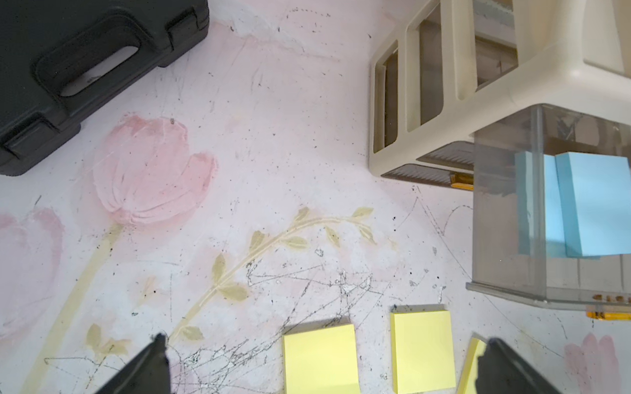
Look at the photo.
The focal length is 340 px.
[request] Determine whether point (x=521, y=57) or point (x=106, y=125) is closer to the camera.
[reply] Point (x=521, y=57).
[request] i need the depth for point (x=452, y=164)
[reply] 34.6 centimeters.
[request] How far into the scene is point (x=144, y=149), counting from the camera?
[reply] 34.1 centimeters.
[request] I'd like the distance from the camera to point (x=448, y=72).
[reply] 27.0 centimeters.
[request] Quick one: depth of point (x=412, y=163)?
[reply] 34.4 centimeters.
[request] What's the distance from my viewpoint to point (x=81, y=391)?
[reply] 30.1 centimeters.
